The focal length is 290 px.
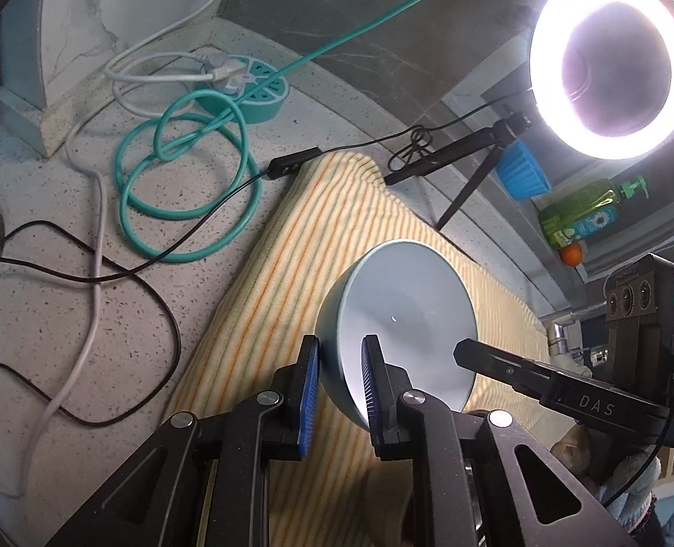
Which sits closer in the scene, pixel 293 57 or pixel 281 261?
pixel 281 261

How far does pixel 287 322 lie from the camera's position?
0.657 ft

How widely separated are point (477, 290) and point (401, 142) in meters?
0.245

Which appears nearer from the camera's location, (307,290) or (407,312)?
(407,312)

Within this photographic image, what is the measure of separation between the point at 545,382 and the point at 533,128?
21.59 inches

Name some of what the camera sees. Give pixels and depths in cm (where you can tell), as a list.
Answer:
- coiled teal cable (184, 180)
- pale blue ceramic bowl (407, 328): 17.4 cm
- glowing ring light (611, 64)

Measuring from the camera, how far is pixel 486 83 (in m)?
0.372

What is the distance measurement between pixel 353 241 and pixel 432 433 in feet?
0.690

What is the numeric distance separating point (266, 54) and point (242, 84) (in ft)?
0.413

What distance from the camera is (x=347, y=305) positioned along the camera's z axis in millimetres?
149

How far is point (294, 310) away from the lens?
8.10 inches

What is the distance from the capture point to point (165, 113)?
0.532ft

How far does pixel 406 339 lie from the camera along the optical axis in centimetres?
17.3

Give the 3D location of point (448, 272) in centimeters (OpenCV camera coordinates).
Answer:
(6.8, 0.0, 16.7)

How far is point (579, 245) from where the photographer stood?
506mm

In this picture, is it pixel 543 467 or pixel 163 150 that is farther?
pixel 163 150

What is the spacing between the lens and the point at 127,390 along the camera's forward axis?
0.148 m

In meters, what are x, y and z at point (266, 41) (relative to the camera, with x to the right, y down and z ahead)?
(-0.102, -0.328, 0.295)
